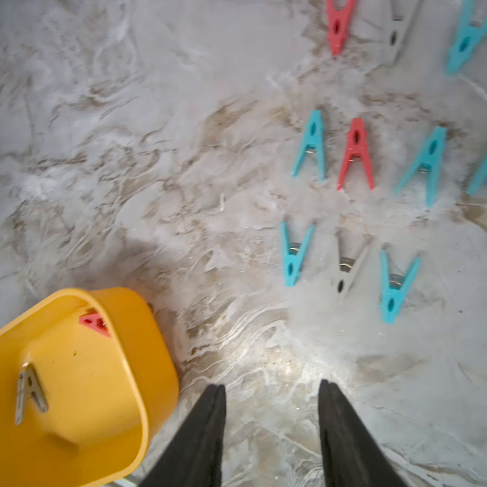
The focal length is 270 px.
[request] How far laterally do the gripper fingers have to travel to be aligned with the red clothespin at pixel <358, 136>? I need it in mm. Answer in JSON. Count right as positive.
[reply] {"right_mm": 68}
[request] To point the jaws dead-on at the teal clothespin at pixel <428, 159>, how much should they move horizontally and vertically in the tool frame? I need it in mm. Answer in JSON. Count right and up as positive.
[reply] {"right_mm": 118, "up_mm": 47}
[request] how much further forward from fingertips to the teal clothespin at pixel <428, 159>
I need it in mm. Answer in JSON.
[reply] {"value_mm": 152}
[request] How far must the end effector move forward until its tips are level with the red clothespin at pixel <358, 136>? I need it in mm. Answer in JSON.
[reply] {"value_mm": 178}
